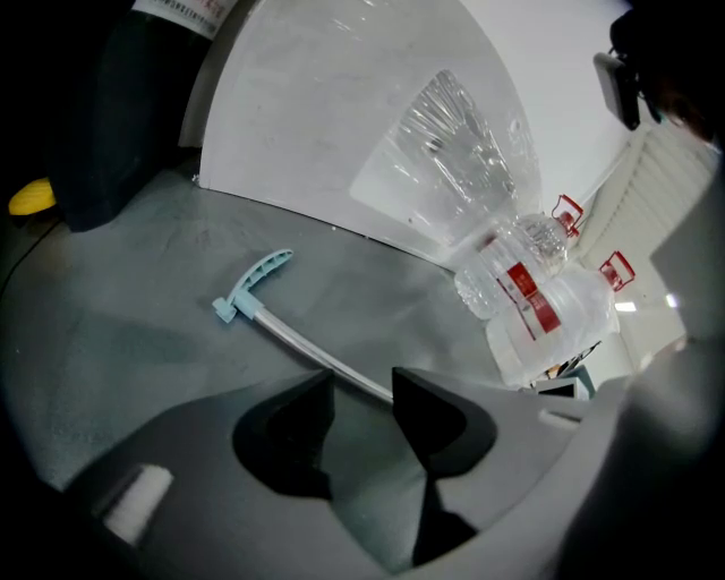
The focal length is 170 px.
Estimate the distance that separates pixel (392, 161) and pixel (448, 363). Answer in inches.
The distance is about 17.5 inches.
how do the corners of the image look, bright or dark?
they're mostly dark, with heavy black shading around the edges.
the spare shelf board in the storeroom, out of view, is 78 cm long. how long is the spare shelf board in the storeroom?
78 cm long
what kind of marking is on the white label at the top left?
barcode
In the actual world, the handle seen at (300, 347) is how far from pixel (483, 193) (inches)?
approx 23.1 inches
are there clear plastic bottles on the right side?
yes, there are clear plastic bottles over on the right.
